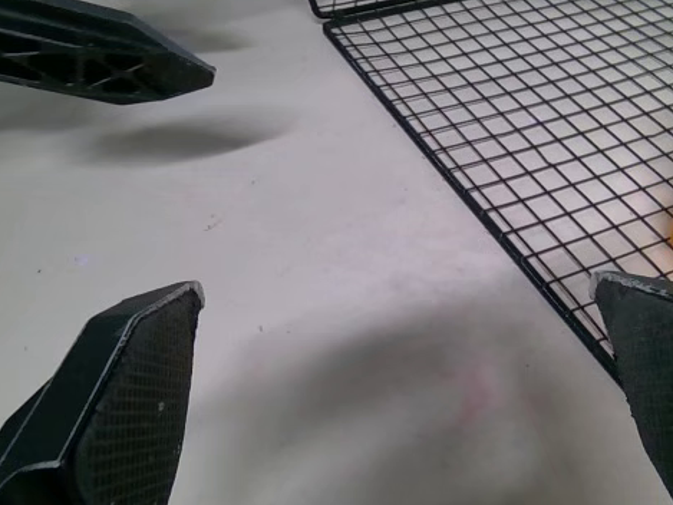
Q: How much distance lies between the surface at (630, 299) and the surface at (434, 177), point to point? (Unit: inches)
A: About 5.2 inches.
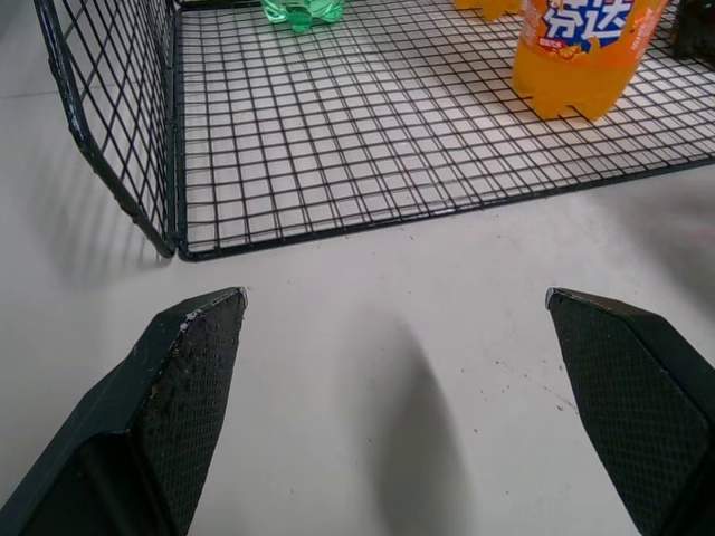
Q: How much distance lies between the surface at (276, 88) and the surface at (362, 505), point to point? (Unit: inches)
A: About 9.0 inches.
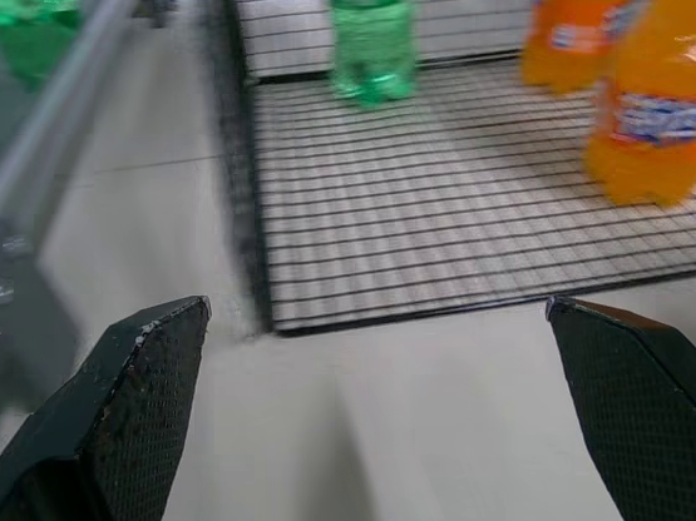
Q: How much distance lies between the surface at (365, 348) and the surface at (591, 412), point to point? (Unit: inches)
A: About 4.8 inches.
